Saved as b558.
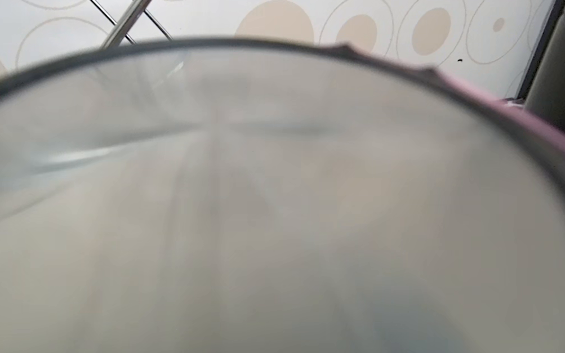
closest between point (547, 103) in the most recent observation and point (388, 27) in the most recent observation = point (547, 103) in the most recent observation
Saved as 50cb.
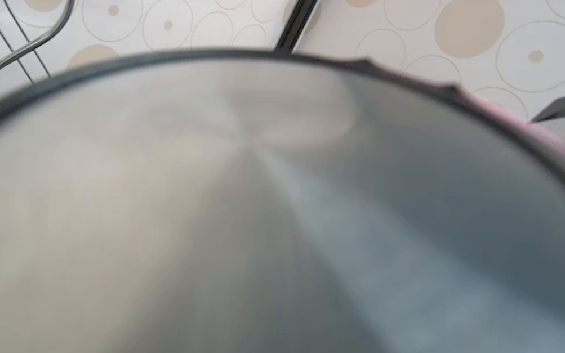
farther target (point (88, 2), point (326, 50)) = point (326, 50)
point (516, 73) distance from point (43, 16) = 74.5 cm
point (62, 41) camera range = 53.3 cm
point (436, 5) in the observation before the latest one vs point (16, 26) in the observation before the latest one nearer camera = point (16, 26) in the observation before the latest one
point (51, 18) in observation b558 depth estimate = 31.4 cm
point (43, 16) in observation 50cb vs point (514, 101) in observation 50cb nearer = point (43, 16) in observation 50cb
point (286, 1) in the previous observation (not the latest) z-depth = 40.9 cm
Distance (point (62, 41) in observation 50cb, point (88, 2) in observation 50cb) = 7.0 cm
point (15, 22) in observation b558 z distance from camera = 30.2 cm
